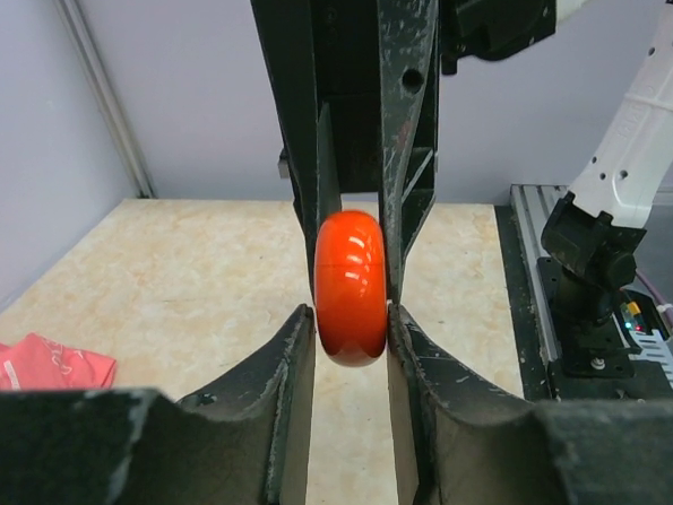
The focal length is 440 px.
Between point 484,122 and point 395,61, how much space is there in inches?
24.40

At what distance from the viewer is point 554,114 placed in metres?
0.689

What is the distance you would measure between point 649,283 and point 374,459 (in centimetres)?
40.1

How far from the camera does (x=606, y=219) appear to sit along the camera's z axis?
40.9cm

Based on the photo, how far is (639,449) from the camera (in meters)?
0.031

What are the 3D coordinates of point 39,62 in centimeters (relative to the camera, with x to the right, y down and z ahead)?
(-46.0, -29.4, 69.5)

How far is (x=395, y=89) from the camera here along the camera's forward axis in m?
0.158

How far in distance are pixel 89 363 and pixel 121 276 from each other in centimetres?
20.3

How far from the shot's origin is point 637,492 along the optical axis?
0.029 metres

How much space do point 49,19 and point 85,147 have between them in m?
0.199

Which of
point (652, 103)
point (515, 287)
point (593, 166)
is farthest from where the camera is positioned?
point (515, 287)

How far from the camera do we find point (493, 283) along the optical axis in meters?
0.589

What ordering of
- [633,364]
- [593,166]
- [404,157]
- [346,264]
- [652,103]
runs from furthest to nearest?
[633,364] → [593,166] → [652,103] → [404,157] → [346,264]

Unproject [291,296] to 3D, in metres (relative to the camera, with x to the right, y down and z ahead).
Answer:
(-0.061, 0.060, 0.608)

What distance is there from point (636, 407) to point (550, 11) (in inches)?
11.33

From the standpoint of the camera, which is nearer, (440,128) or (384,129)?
(384,129)

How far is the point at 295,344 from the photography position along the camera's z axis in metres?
0.107

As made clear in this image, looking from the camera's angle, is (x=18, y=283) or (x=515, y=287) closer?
(x=515, y=287)

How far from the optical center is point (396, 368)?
0.356 feet

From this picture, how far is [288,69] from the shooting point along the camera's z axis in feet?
0.539

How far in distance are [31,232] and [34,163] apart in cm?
10.7

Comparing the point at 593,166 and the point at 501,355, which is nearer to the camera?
the point at 593,166

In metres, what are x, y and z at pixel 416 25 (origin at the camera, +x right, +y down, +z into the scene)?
(0.028, -0.080, 0.155)
